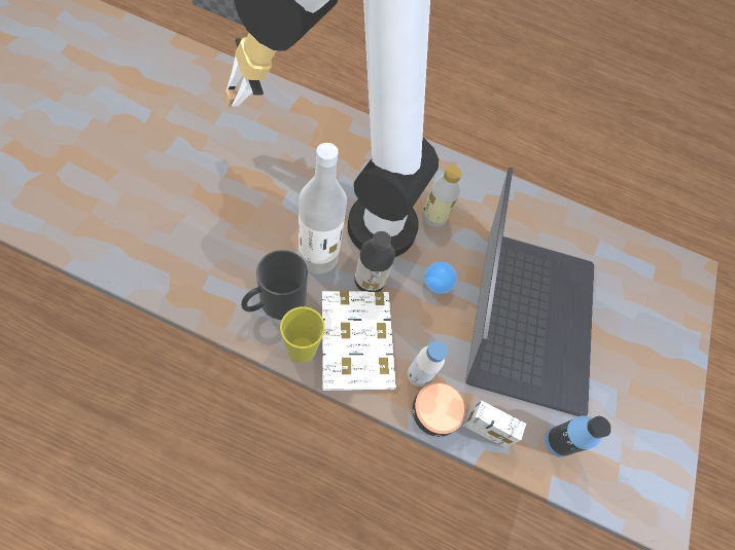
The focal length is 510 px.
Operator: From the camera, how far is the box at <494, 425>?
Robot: 799 millimetres
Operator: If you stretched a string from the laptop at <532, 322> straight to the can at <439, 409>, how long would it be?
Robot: 261 millimetres
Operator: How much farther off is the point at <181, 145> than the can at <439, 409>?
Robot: 218 millimetres
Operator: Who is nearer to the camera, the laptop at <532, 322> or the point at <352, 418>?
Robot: The laptop at <532, 322>
